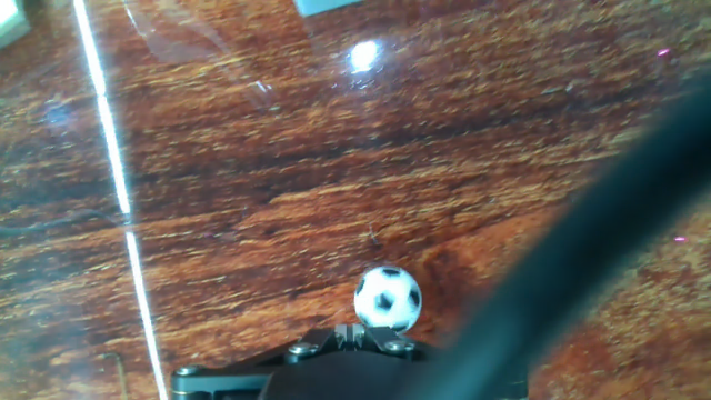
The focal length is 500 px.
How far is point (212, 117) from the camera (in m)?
0.295
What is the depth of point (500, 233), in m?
0.286
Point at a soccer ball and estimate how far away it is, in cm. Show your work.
Position in the image: (389, 295)
Endpoints: (356, 291), (421, 305)
Size in the image = √((421 − 356)² + (305 − 291)²) = 66 px
Physical size ≈ 3.6 cm
Depth = focal length × physical size ÷ size in the image = 500 × 3.6 ÷ 66 = 27.3 cm
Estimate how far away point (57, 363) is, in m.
0.287
